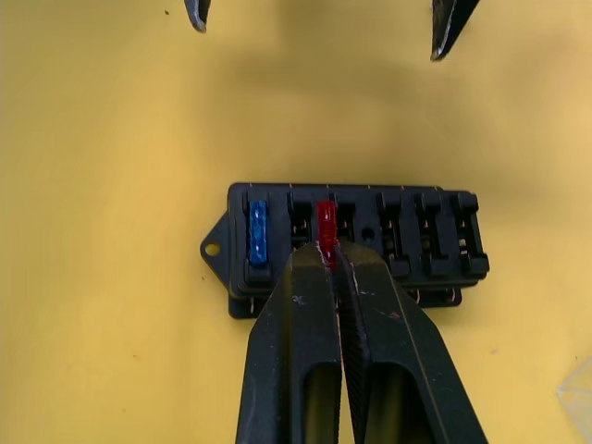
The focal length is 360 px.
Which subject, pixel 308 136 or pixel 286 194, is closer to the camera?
pixel 286 194

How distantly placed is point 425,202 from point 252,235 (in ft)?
0.206

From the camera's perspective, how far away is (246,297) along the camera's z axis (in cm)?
11.8

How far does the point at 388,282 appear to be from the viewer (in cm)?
7.1

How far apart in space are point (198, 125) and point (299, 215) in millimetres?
60

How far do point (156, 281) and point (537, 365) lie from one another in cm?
15.9

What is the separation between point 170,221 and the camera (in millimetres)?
135

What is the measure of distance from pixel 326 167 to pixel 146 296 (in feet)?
0.285

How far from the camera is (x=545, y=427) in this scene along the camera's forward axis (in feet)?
0.475

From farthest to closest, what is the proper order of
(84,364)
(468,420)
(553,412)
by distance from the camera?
1. (553,412)
2. (84,364)
3. (468,420)

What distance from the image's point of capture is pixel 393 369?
0.190ft

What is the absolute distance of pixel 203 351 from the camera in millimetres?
126

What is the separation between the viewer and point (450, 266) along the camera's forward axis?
0.420ft

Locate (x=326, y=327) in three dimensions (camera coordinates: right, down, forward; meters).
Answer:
(0.005, 0.018, 0.062)

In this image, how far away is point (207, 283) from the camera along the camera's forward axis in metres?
0.132

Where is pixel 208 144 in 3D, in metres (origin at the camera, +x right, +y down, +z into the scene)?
(-0.035, -0.031, 0.146)

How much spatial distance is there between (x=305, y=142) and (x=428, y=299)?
8.2 cm

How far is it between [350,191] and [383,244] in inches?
0.87

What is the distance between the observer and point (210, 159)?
0.145 metres

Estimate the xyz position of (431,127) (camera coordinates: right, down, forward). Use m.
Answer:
(0.065, -0.045, 0.173)

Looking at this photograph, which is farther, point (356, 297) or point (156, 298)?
point (156, 298)

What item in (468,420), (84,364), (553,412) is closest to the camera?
(468,420)

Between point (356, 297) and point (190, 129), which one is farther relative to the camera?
point (190, 129)
